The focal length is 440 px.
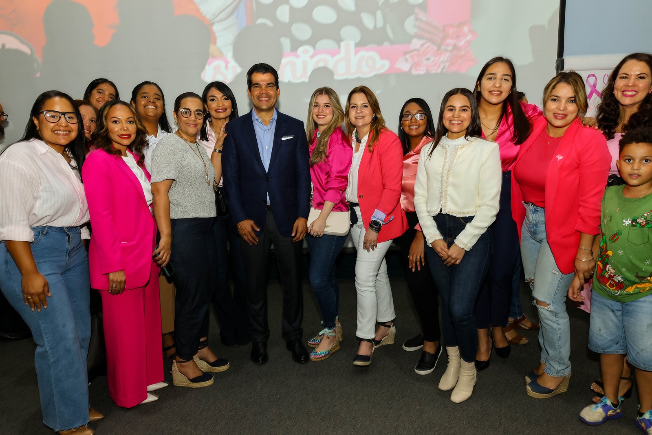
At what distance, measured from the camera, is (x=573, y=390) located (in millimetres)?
2498

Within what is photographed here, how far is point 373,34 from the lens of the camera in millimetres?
4215

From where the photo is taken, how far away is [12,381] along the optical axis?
286 centimetres

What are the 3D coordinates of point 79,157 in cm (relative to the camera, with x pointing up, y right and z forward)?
(31, -127, 224)

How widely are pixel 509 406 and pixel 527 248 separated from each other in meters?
0.87

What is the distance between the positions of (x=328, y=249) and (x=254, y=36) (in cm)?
254

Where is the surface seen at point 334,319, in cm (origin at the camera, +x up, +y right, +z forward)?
(-70, 6, 301)

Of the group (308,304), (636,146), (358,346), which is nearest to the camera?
(636,146)

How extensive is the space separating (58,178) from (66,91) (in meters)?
2.96

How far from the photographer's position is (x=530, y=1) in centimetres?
409

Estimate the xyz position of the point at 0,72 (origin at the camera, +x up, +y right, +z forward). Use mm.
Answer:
(1477, -3313, 4430)

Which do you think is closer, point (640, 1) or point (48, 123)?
point (48, 123)

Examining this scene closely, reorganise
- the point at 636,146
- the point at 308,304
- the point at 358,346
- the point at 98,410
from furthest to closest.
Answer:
the point at 308,304 → the point at 358,346 → the point at 98,410 → the point at 636,146

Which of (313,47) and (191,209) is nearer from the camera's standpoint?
(191,209)

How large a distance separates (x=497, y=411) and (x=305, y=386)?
3.59 feet

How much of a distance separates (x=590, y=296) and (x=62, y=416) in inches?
118

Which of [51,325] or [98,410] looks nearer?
[51,325]

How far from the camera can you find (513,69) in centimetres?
241

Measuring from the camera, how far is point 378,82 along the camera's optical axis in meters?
4.31

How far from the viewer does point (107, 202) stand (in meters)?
2.15

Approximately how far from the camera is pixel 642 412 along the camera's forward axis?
6.99ft

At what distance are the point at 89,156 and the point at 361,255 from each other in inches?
62.5

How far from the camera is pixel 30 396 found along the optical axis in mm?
2678
